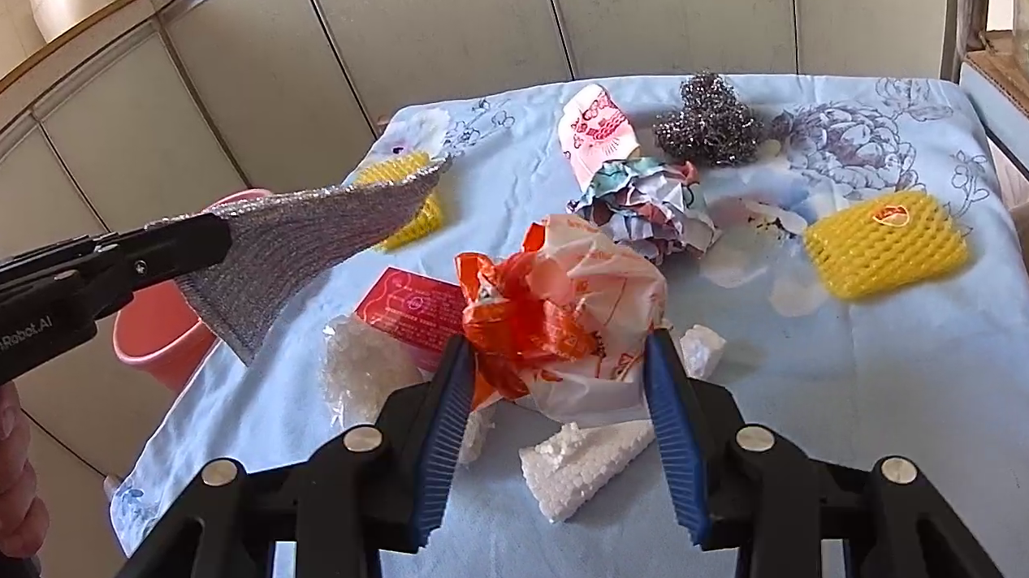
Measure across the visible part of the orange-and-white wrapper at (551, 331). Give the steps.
Physical size ≈ 5.2 cm
Edges: (538, 408), (573, 215)
Size in the image = √((573 - 538)² + (408 - 215)²) = 196 px
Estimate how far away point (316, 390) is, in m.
0.248
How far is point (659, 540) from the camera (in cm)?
15.4
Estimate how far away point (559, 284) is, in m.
0.121
